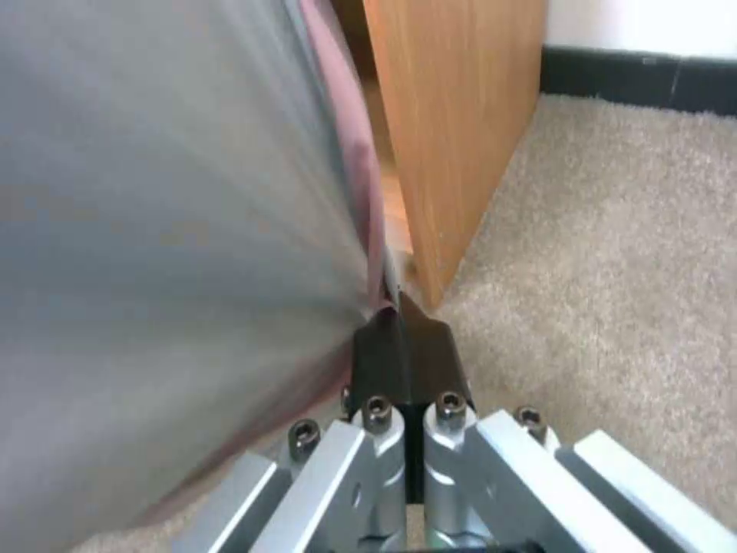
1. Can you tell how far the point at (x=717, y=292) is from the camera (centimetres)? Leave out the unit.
36.7
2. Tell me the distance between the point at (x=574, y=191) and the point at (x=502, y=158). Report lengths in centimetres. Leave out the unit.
9.5
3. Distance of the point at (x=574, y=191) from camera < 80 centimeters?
Yes.
